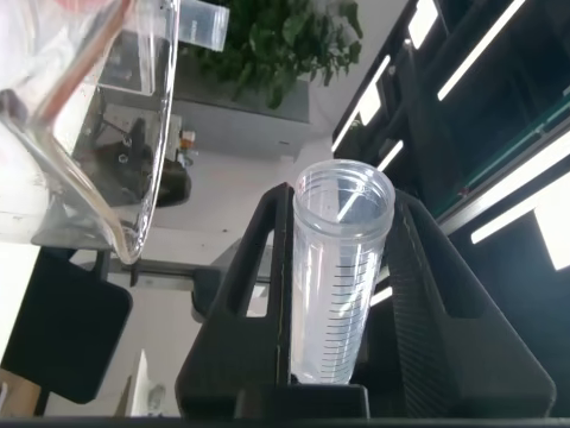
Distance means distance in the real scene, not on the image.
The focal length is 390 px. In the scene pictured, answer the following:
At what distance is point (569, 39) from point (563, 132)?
0.835m

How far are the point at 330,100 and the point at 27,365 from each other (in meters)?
3.437

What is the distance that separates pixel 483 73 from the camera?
3876 mm

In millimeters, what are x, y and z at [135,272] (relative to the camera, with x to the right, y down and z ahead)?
(-508, 202, 1351)

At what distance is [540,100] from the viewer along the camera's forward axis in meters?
3.148

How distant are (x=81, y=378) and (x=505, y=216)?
12.045ft

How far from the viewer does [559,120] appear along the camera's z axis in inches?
110.54

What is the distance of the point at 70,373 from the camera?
2.544 feet

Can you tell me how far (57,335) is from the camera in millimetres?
765

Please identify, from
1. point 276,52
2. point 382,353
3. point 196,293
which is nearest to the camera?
point 196,293

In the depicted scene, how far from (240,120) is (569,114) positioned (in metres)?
2.588

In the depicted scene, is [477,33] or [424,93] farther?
[424,93]

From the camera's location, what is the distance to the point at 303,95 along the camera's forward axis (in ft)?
11.442

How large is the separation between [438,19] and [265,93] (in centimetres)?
264.7

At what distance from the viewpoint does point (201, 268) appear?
1871mm

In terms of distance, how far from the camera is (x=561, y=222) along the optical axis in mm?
2853

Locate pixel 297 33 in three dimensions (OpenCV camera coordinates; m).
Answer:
(0.092, -1.261, 2.703)

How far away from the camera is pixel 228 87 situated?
323.5 centimetres

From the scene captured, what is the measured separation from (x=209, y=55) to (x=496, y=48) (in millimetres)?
2850

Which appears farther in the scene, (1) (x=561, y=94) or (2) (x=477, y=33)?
(2) (x=477, y=33)

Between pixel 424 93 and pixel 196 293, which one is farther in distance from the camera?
pixel 424 93

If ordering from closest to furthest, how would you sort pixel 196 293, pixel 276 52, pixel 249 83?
pixel 196 293
pixel 276 52
pixel 249 83

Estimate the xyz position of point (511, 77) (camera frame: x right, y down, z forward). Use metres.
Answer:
(2.148, -1.291, 3.510)
